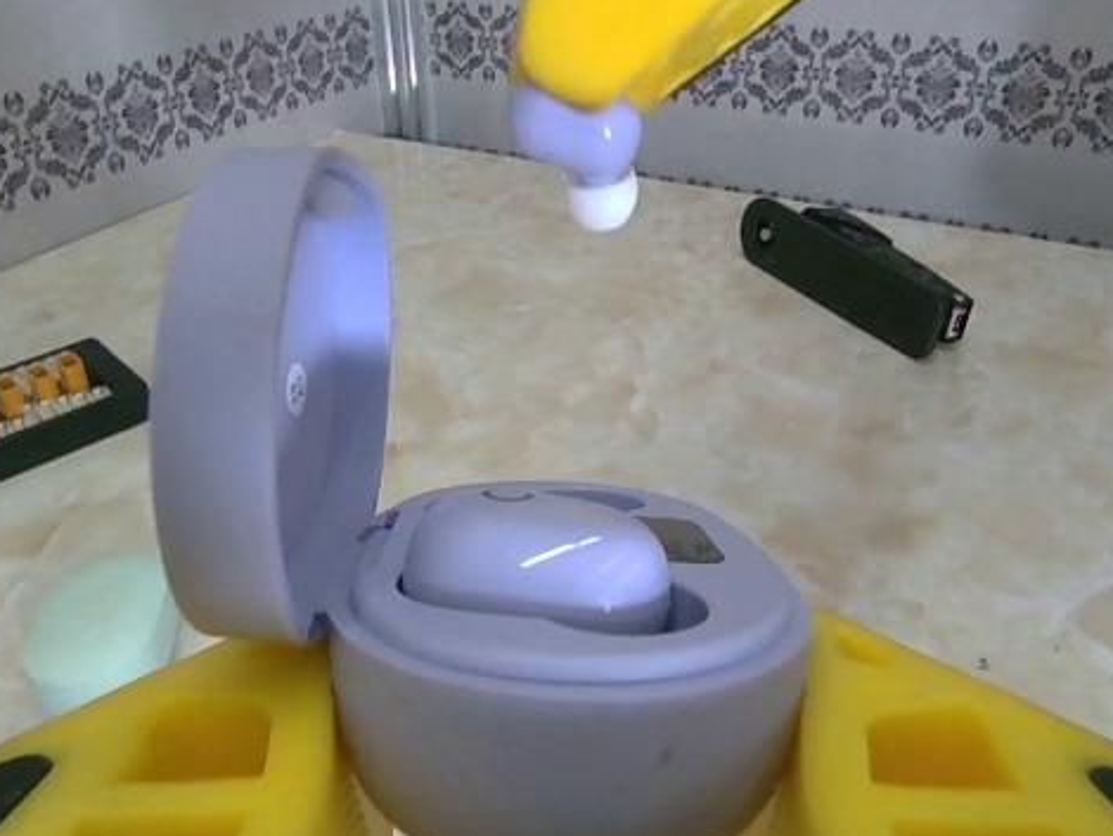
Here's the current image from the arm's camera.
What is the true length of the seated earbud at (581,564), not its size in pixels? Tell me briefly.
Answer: It measures roughly 2.1 cm.
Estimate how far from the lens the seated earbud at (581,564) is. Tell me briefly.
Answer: 6.8 cm.
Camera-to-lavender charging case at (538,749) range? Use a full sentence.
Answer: The camera is 5.9 cm from the lavender charging case at (538,749).
